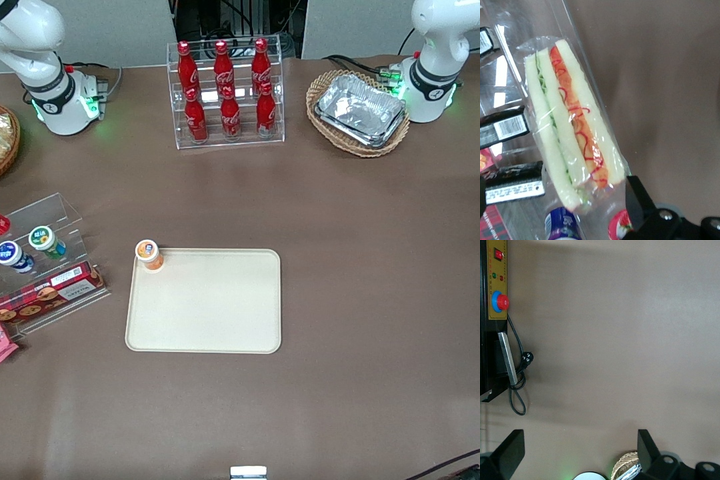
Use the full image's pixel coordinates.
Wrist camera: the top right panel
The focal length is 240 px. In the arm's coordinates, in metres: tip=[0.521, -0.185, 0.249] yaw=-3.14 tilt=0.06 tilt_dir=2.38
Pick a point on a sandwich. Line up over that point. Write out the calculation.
Sandwich: at (574, 132)
Where the gripper would land: (558, 169)
Error right in the image ≈ 0.013 m
Error up in the image ≈ 0.021 m
Image right, in the arm's axes = (cos(yaw), sin(yaw)) = (cos(-3.14), sin(-3.14)) = (-1.000, -0.002)
Image up, in the arm's axes = (-sin(yaw), cos(yaw)) = (0.002, -1.000)
Move = error right × image right + error up × image up = 0.013 × (-1.000, -0.002) + 0.021 × (0.002, -1.000) = (-0.013, -0.021) m
New position = tip + move = (0.521, -0.185) + (-0.013, -0.021) = (0.508, -0.206) m
Length of the move = √((-0.013)² + (-0.021)²) = 0.025 m
Lined up before moving (within 0.02 m)? 0.025 ≥ 0.02, so no
